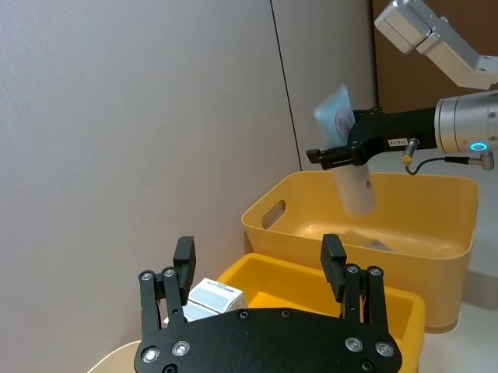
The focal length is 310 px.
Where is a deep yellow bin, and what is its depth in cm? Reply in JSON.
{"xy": [422, 219], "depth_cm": 49.8}
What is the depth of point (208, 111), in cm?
42.2
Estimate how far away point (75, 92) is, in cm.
29.2
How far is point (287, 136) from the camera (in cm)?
57.6
